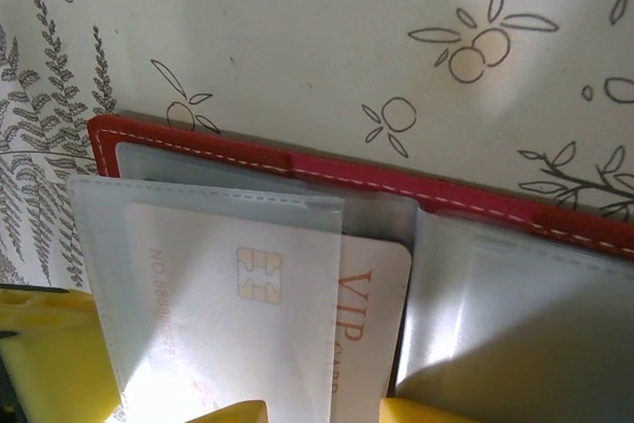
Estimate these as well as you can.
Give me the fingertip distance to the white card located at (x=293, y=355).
0.015 meters

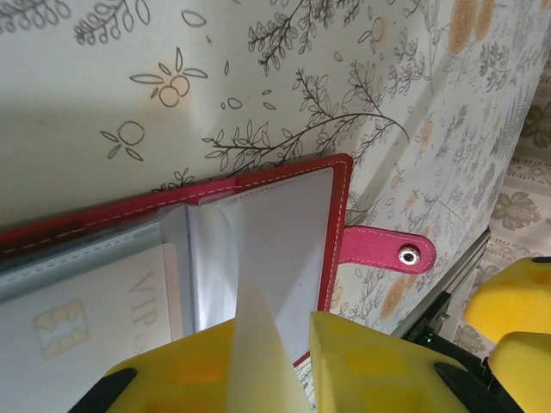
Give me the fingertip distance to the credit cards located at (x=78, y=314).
0.051 meters

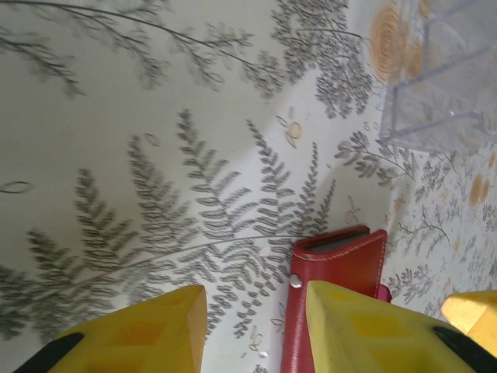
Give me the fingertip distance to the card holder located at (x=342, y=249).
0.073 meters

